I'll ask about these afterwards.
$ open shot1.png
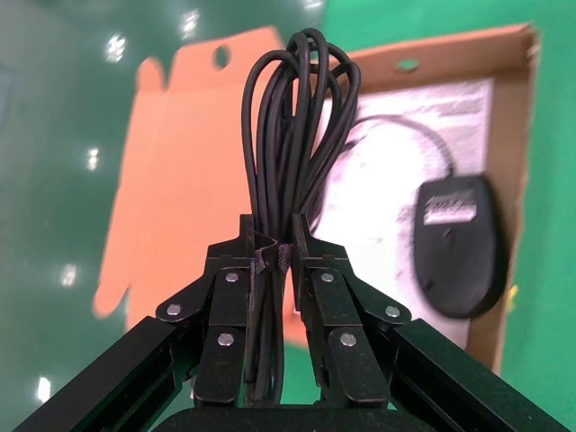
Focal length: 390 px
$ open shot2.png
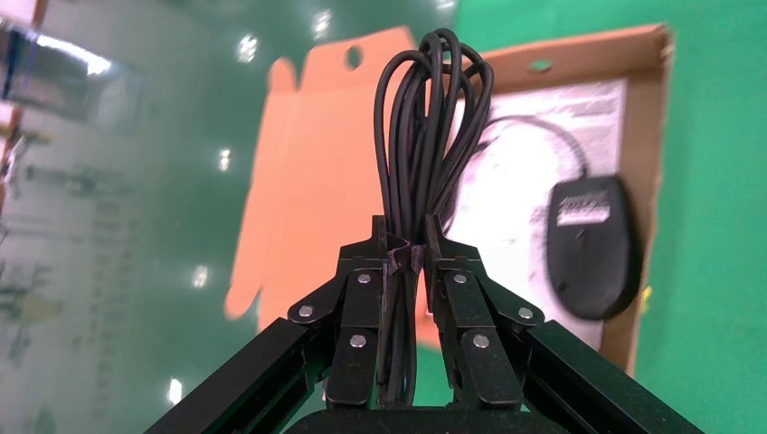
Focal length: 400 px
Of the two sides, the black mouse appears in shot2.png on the right.
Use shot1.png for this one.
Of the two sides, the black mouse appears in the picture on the right.
